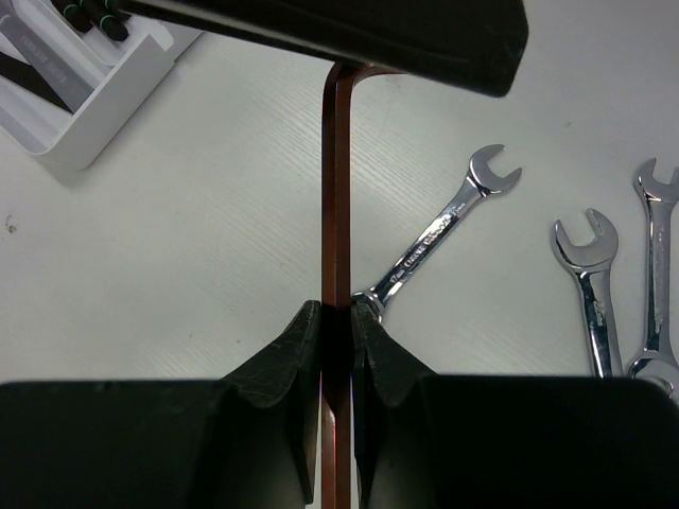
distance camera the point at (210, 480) The camera is 0.037 m from the point at (210, 480).
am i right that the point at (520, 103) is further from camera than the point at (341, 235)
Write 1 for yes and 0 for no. 1
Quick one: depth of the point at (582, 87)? It's roughly 0.315 m from the lens.
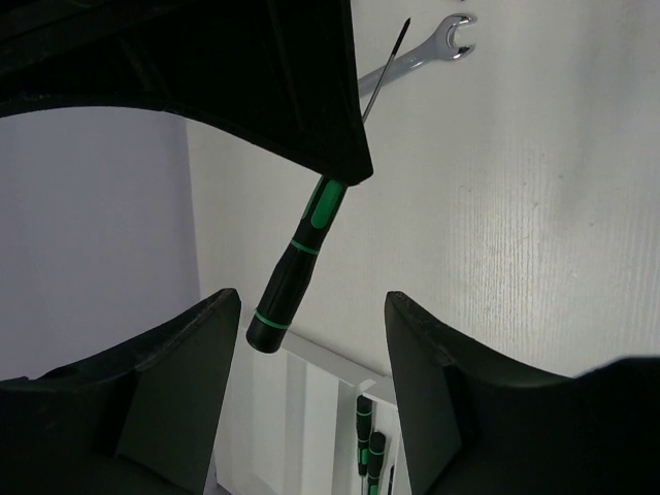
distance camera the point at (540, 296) The camera is 0.306 m from the point at (540, 296).
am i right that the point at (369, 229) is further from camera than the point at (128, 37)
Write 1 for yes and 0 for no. 1
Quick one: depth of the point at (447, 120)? It's roughly 0.335 m from the lens.
